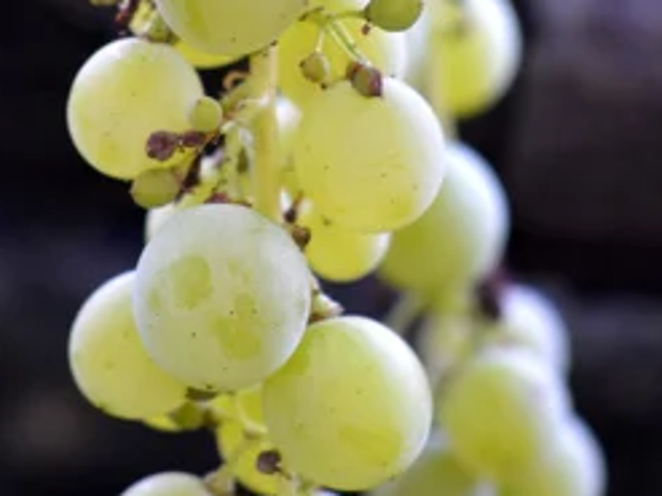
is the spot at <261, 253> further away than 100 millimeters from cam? yes
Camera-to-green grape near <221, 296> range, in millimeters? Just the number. 225
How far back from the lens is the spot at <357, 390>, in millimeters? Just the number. 234
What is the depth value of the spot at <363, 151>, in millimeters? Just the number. 237
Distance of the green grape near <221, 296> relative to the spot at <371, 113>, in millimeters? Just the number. 25
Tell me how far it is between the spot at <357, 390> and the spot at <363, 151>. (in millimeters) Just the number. 22
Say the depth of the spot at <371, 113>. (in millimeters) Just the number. 238
